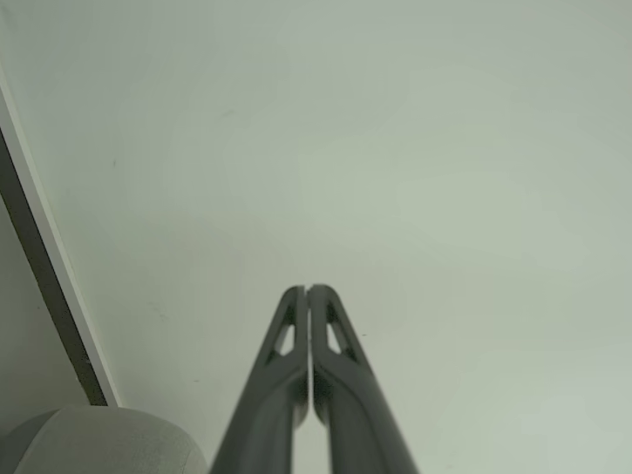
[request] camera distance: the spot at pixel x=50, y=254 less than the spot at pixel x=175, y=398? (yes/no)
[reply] yes
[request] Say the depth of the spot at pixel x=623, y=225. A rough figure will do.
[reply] 68 centimetres
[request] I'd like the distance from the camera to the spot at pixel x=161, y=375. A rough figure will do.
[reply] 87 centimetres
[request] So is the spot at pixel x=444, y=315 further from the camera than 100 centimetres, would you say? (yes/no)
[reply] no
